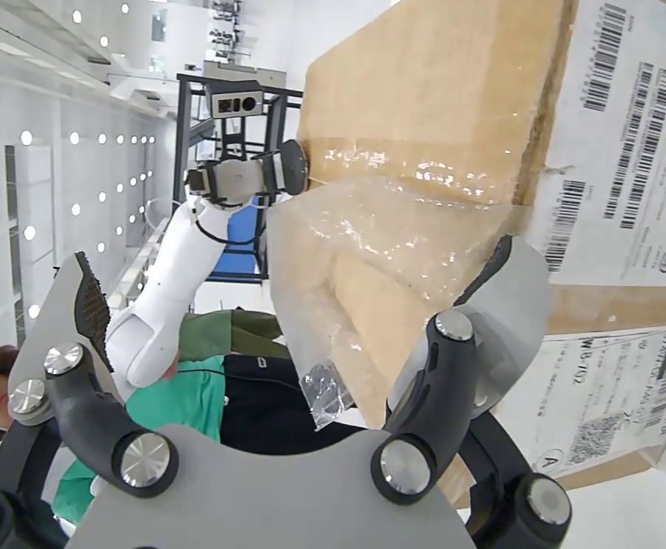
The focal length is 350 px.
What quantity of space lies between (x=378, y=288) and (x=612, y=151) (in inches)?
4.75

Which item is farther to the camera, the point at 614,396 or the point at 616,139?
the point at 614,396

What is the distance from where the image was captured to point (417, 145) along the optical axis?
166mm

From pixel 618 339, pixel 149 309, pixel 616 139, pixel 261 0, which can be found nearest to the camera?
pixel 616 139

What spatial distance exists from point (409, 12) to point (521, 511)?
19.3cm

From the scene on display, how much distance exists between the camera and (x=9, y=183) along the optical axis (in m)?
3.44

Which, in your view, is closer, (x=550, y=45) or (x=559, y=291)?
(x=550, y=45)

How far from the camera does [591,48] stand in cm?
9.8

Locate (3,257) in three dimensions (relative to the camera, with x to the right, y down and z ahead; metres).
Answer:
(-3.735, -0.143, 3.516)

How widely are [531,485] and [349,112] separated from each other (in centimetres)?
22.8

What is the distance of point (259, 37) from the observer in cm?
445.3

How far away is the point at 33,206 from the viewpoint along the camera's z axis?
380.9 centimetres

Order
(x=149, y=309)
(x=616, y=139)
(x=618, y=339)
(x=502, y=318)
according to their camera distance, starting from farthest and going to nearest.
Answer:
(x=149, y=309)
(x=618, y=339)
(x=616, y=139)
(x=502, y=318)

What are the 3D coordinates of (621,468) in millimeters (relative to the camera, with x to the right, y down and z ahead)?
(150, 101, 203)

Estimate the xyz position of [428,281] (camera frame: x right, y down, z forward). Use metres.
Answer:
(0.038, 0.003, 0.155)

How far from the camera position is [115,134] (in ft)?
16.93

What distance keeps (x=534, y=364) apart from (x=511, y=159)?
0.265 ft

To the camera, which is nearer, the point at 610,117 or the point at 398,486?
the point at 398,486

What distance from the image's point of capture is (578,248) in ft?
0.43

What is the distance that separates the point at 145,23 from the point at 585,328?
6325 millimetres

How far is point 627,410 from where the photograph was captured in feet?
0.60

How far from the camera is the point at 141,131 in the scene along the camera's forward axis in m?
5.50

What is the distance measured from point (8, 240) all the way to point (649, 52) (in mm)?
5162
